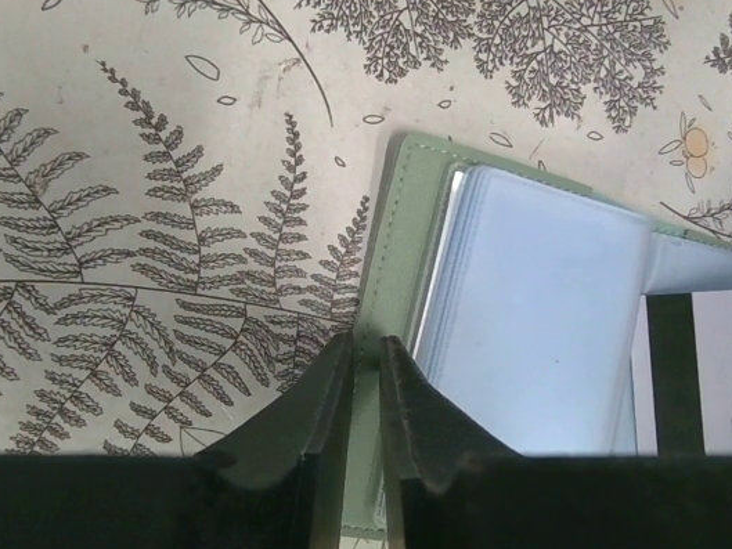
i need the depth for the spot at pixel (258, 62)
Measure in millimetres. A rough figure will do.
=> 145mm.
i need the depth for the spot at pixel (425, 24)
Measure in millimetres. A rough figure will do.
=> 159mm.
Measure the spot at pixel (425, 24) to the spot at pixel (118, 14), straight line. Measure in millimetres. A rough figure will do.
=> 77mm.
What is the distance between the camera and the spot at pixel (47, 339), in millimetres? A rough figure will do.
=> 130mm.
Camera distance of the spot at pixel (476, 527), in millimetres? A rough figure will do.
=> 38mm.
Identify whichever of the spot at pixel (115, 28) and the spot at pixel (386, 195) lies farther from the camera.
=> The spot at pixel (386, 195).
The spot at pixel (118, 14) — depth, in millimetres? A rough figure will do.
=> 135mm.
